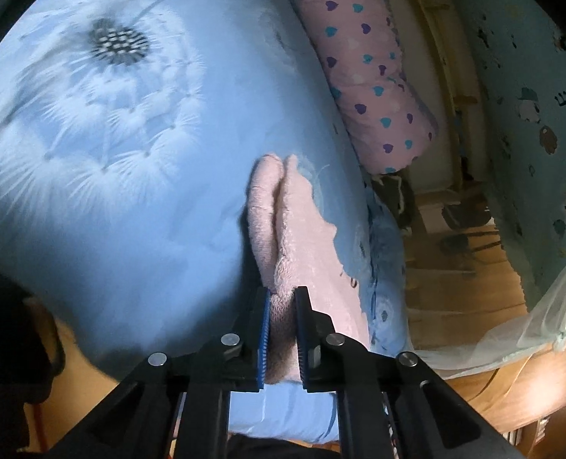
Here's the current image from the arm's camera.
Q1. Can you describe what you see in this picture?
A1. A black gripper is holding a pale pink cloth over a bed with blue dandelion-print bedding and a pink pillow, with wooden furniture beyond.

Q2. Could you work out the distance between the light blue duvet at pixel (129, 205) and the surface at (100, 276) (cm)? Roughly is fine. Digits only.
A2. 4

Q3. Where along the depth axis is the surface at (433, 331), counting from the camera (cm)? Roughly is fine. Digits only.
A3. 82

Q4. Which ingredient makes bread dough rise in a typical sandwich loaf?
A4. Yeast

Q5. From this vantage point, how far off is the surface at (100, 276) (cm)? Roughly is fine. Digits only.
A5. 8

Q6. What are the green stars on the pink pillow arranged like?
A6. They're hearts, not green stars.

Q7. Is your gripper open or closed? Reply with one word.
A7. Closed

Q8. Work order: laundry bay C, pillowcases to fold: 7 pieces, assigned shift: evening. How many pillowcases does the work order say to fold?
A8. 7 pieces

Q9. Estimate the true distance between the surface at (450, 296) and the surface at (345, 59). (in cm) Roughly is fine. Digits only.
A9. 111

